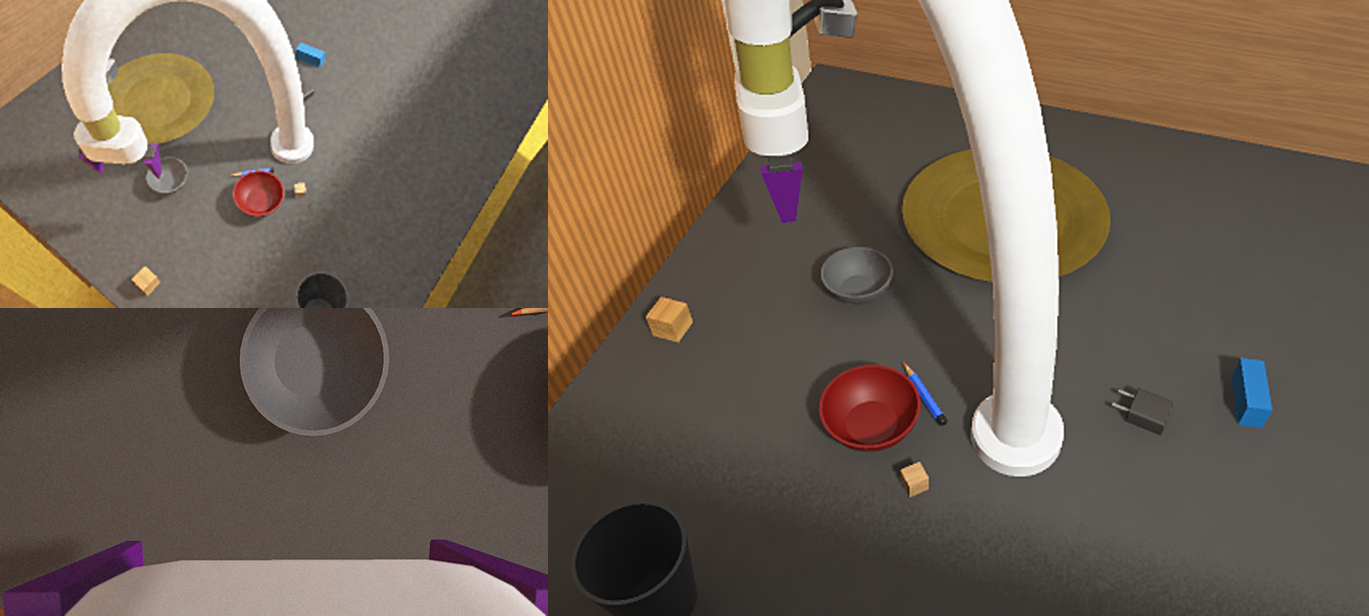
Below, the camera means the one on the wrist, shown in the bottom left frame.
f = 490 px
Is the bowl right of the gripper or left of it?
right

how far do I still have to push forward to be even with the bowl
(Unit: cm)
13.7

